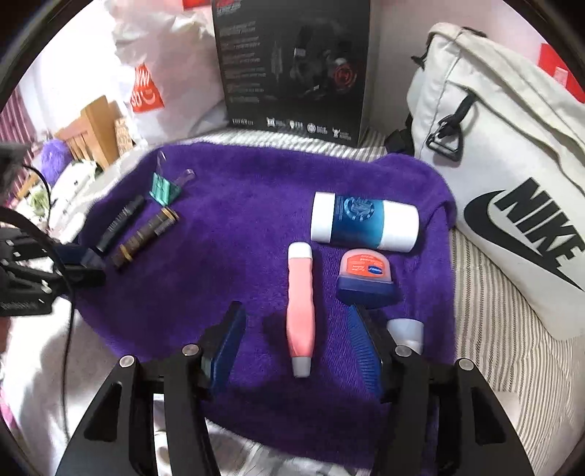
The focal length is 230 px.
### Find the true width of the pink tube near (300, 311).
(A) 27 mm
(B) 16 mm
B

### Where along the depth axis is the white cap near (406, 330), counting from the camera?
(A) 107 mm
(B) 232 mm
A

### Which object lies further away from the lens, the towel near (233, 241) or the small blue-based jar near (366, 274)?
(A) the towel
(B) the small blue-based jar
A

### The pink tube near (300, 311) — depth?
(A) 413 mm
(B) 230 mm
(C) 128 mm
C

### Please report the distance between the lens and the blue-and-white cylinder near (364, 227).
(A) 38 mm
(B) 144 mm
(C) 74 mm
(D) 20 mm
B

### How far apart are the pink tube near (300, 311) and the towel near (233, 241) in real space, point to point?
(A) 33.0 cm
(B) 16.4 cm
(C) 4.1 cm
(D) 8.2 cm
D

